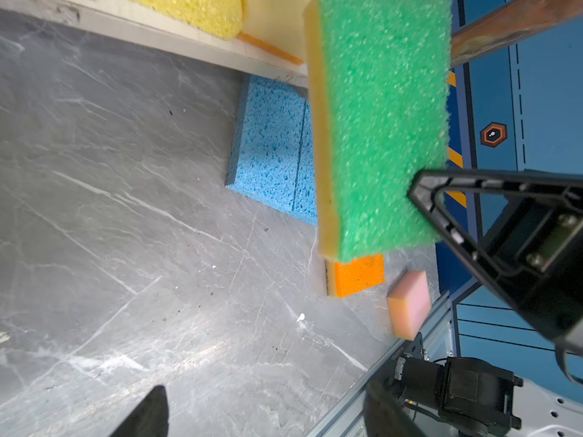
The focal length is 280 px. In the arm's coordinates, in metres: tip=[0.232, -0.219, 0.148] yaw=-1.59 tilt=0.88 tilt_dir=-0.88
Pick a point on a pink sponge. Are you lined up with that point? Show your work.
Pink sponge: at (409, 298)
Spot straight below the gripper: (129, 329)
Gap right in the picture ≈ 0.414 m
Gap up in the picture ≈ -0.014 m, after correcting for the viewing angle (in raw pixels, the point is above the landing spot)
Picture right, in the arm's axes = (cos(yaw), sin(yaw)) = (cos(-1.59), sin(-1.59)) = (-0.019, -1.000)
Picture up, in the arm's axes = (-sin(yaw), cos(yaw)) = (1.000, -0.019)
Move = gap right × picture right + gap up × picture up = 0.414 × (-0.019, -1.000) + (-0.014) × (1.000, -0.019) = (-0.022, -0.414) m
Target = tip + move = (0.232, -0.219) + (-0.022, -0.414) = (0.210, -0.633) m
Distance to move = √((-0.022)² + (-0.414)²) = 0.415 m
Lined up (within 0.02 m)? 0.415 ≥ 0.02, so no
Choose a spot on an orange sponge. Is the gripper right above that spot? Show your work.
Orange sponge: at (350, 277)
Spot straight below the gripper: (129, 329)
Gap right in the picture ≈ 0.253 m
Gap up in the picture ≈ 0.024 m
Picture right, in the arm's axes = (cos(yaw), sin(yaw)) = (cos(-1.59), sin(-1.59)) = (-0.019, -1.000)
Picture up, in the arm's axes = (-sin(yaw), cos(yaw)) = (1.000, -0.019)
Move = gap right × picture right + gap up × picture up = 0.253 × (-0.019, -1.000) + 0.024 × (1.000, -0.019) = (0.019, -0.253) m
Target = tip + move = (0.232, -0.219) + (0.019, -0.253) = (0.251, -0.472) m
Distance to move = √(0.019² + (-0.253)²) = 0.254 m
Lined up (within 0.02 m)? 0.254 ≥ 0.02, so no
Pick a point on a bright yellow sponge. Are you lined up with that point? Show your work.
Bright yellow sponge: at (212, 13)
Spot straight below the gripper: (129, 329)
Gap right in the picture ≈ 0.014 m
Gap up in the picture ≈ 0.173 m
Picture right, in the arm's axes = (cos(yaw), sin(yaw)) = (cos(-1.59), sin(-1.59)) = (-0.019, -1.000)
Picture up, in the arm's axes = (-sin(yaw), cos(yaw)) = (1.000, -0.019)
Move = gap right × picture right + gap up × picture up = 0.014 × (-0.019, -1.000) + 0.173 × (1.000, -0.019) = (0.173, -0.017) m
Target = tip + move = (0.232, -0.219) + (0.173, -0.017) = (0.405, -0.236) m
Distance to move = √(0.173² + (-0.017)²) = 0.174 m
Lined up (within 0.02 m)? 0.174 ≥ 0.02, so no
